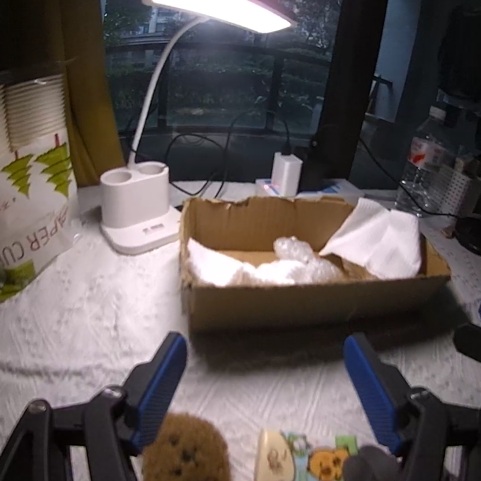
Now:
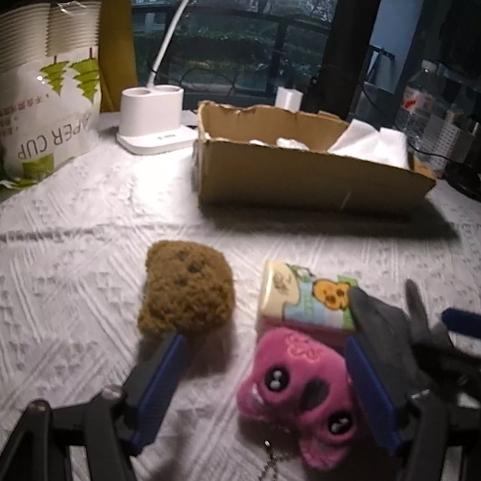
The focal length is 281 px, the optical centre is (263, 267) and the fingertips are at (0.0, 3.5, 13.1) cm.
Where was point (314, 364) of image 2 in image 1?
out of view
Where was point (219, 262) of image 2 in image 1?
[211, 446]
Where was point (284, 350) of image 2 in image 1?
out of view
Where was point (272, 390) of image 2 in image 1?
out of view
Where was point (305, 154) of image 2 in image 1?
[302, 288]
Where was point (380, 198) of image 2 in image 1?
[388, 305]
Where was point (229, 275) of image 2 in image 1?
[223, 455]
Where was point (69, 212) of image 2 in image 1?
[55, 341]
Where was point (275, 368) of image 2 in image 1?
out of view
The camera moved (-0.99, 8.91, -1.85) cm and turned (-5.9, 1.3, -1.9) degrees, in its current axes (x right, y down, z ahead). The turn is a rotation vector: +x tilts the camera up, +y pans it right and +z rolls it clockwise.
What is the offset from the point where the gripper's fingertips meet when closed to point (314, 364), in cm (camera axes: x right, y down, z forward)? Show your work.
In image 1: out of view, so can't triangulate
Depth by eye ≈ 12.4 cm
Right of the camera ≈ 2.4 cm
Down from the camera ≈ 4.6 cm
From the fingertips = (right, down, depth) - fingertips = (2.4, 4.6, 12.4) - (0.0, 3.5, 13.1) = (2.4, 1.1, -0.7) cm
Is that point where the fingertips would close? maybe
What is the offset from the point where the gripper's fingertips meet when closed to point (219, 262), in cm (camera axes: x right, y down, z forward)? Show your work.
In image 1: (211, 446)
Lens distortion: too large to triangulate
Depth by eye ≈ 16.2 cm
Right of the camera = (x - centre x) · depth / focal length = (219 - 263) · 16.2 / 281 = -2.5 cm
Down from the camera = (y - centre y) · depth / focal length = (262 - 267) · 16.2 / 281 = -0.3 cm
From the fingertips = (right, down, depth) - fingertips = (-2.5, -0.3, 16.2) - (0.0, 3.5, 13.1) = (-2.5, -3.8, 3.1) cm
Is that point where the fingertips would close? no
